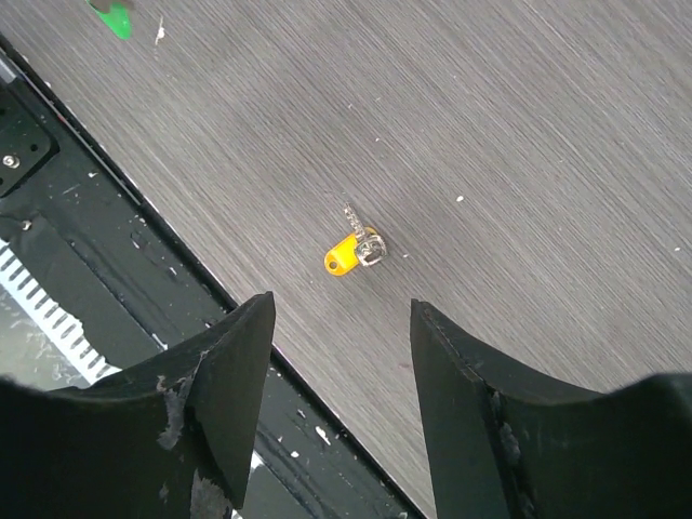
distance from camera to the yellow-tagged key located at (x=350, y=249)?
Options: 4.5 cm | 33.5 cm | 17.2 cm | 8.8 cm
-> 33.5 cm
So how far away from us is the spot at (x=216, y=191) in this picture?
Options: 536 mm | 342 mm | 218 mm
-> 342 mm
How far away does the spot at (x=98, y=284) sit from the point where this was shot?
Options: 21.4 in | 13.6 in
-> 13.6 in
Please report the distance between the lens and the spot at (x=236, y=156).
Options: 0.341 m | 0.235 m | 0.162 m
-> 0.341 m
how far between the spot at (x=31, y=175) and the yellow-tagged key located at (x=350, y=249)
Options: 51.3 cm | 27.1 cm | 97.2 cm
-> 27.1 cm
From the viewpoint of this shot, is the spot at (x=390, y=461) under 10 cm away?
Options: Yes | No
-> No
